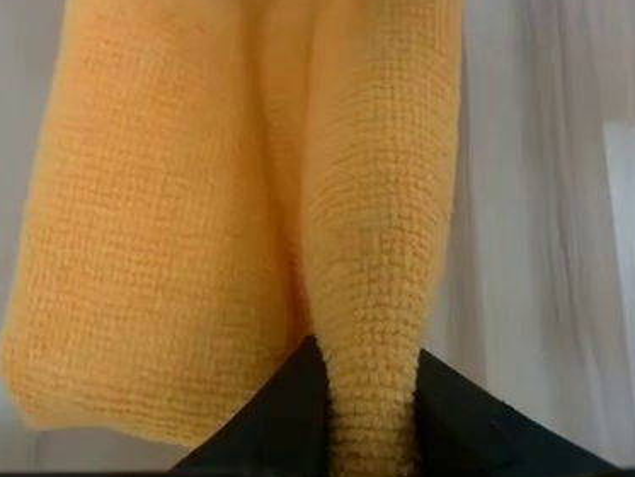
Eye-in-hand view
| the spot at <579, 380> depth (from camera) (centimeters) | 15 |
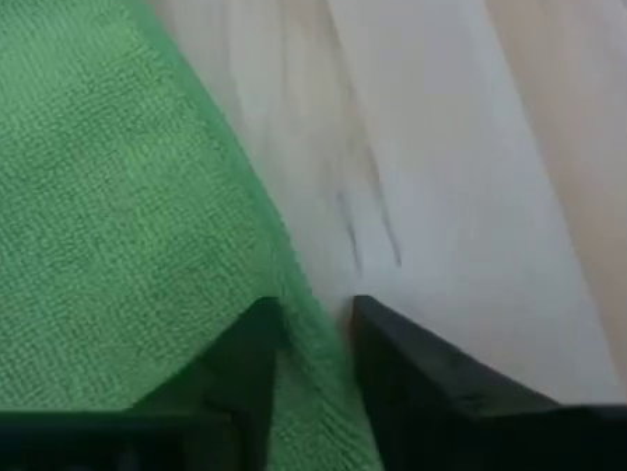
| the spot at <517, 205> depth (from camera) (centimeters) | 11 |
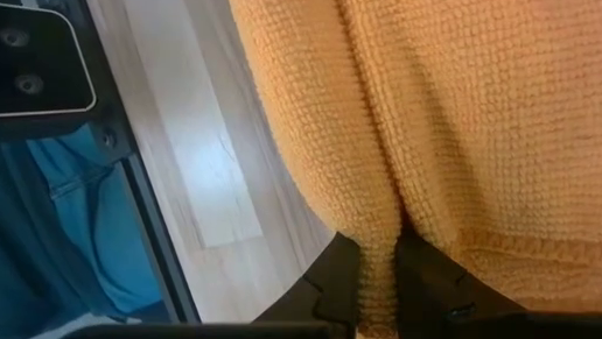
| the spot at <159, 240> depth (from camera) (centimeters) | 19 |
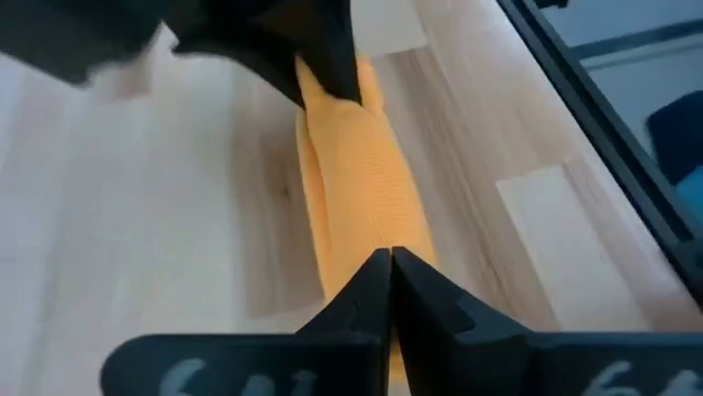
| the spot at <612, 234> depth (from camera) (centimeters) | 16 |
